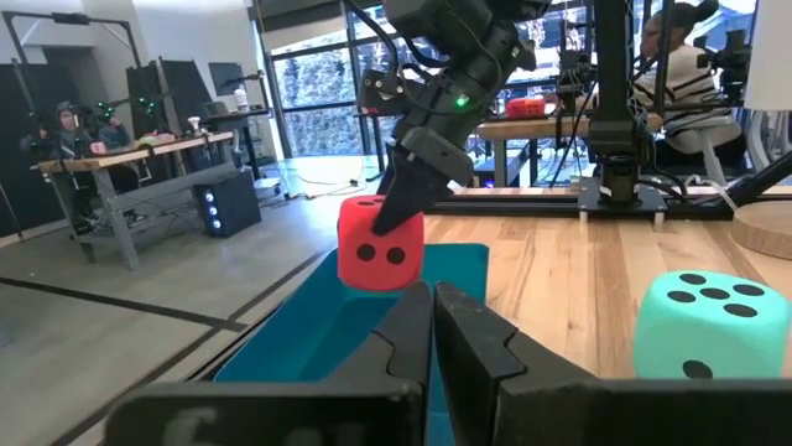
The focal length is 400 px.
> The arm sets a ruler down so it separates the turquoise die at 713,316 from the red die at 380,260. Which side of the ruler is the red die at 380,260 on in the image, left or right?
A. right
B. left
B
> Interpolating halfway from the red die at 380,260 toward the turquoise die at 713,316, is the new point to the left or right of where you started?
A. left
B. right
B
